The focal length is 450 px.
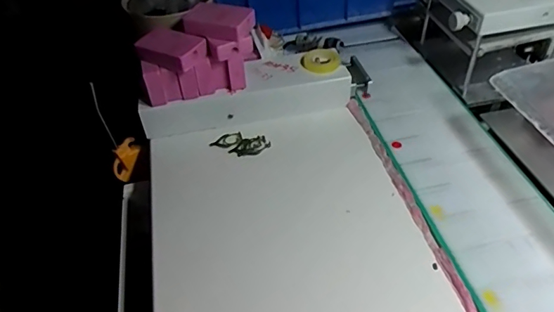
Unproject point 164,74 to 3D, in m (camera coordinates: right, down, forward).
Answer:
(-0.122, -0.089, 0.493)

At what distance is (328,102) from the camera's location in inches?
22.21

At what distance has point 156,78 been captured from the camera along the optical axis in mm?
493

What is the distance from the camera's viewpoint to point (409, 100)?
1.840 ft

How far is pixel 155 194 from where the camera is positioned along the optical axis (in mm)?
515

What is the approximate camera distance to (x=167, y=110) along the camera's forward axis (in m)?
0.523

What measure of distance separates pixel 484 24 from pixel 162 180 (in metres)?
0.402

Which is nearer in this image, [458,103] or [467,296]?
[467,296]

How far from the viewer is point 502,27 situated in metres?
0.508

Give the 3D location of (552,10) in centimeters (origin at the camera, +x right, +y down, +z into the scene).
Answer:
(30.8, -16.3, 50.8)

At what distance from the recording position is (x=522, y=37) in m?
0.535

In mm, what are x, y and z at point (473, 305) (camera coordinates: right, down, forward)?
(161, 122, 371)

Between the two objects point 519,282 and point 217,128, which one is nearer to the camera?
point 519,282

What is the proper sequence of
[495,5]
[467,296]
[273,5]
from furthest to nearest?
[273,5], [495,5], [467,296]

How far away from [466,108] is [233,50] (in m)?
0.292

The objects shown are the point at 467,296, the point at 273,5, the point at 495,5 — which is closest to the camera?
the point at 467,296

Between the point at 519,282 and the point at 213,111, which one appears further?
the point at 213,111

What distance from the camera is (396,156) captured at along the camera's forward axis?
495 millimetres

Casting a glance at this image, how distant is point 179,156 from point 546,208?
1.274ft

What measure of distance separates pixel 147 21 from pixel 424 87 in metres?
0.349

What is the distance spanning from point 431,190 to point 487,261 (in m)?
0.088

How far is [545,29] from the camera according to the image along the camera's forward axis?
530 mm

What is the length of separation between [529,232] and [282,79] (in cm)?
30.8
